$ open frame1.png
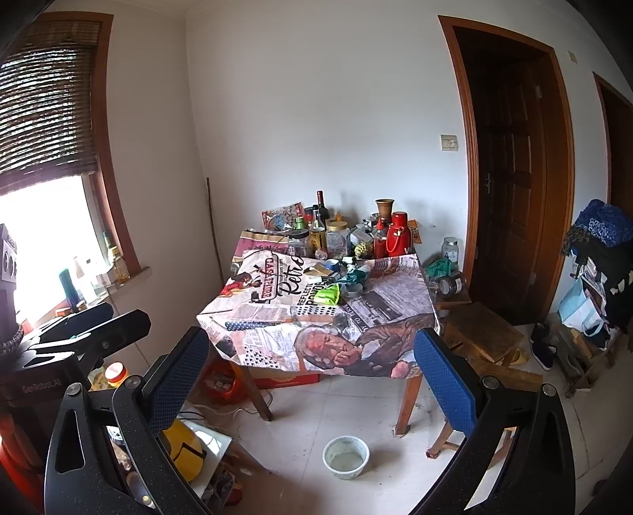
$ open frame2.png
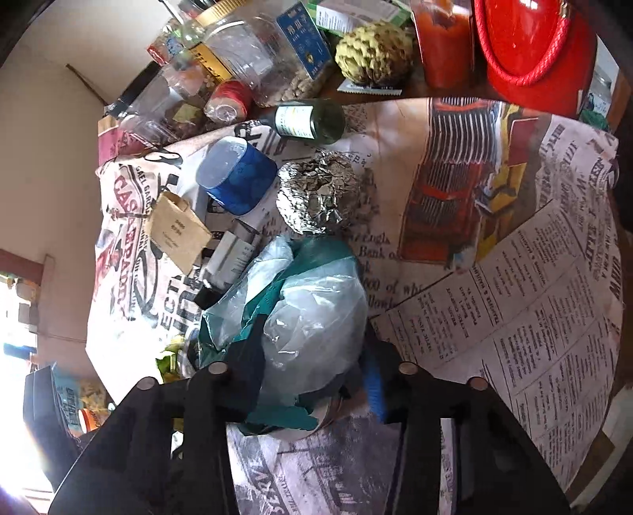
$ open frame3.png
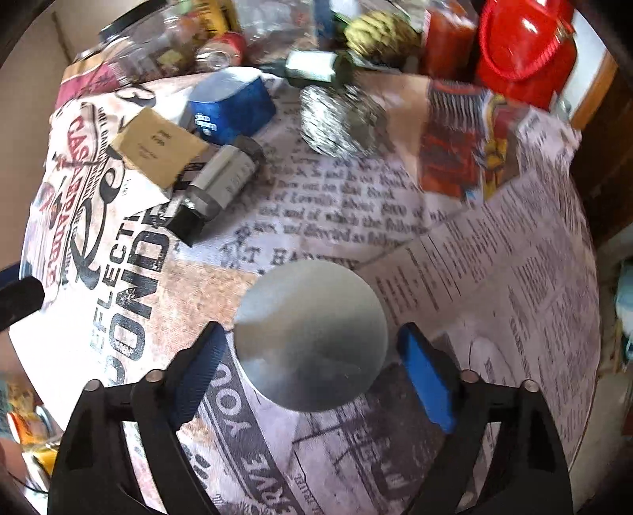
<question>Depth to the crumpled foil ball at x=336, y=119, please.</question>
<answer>116 millimetres.</answer>
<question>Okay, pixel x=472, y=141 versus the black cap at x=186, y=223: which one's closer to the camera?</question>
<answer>The black cap at x=186, y=223.</answer>
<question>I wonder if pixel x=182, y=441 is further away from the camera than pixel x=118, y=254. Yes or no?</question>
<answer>No.</answer>
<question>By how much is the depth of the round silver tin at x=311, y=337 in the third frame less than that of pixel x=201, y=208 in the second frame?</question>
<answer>133 millimetres.</answer>
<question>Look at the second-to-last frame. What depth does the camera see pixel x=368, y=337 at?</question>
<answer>100 millimetres.</answer>
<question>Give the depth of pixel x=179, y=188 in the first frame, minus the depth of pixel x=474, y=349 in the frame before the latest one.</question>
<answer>1046 millimetres.</answer>
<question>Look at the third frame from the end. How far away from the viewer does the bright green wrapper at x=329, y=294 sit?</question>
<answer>749 millimetres.</answer>
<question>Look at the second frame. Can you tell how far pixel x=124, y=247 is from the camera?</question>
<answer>318 millimetres.</answer>
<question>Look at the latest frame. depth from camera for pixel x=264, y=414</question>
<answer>106 millimetres.</answer>
